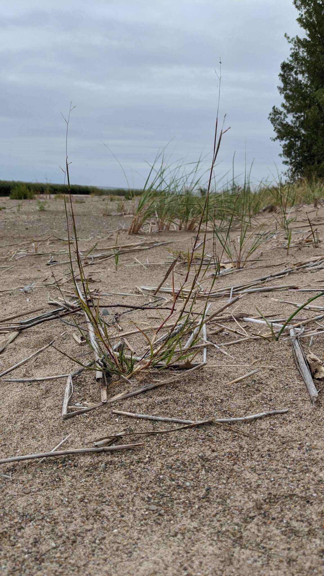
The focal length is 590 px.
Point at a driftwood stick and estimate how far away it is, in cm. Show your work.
Pixel: (197, 422)
Edge pixels: (113, 413), (286, 410)
Size in pixels = √((286 − 113)² + (413 − 410)²) = 173 px
True size ≈ 21.0 cm
Depth = focal length × true size / size in pixels = 590 × 21.0 / 173 = 71.6 cm
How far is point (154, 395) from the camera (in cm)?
77.2
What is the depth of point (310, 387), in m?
0.760
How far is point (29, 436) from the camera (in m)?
0.727
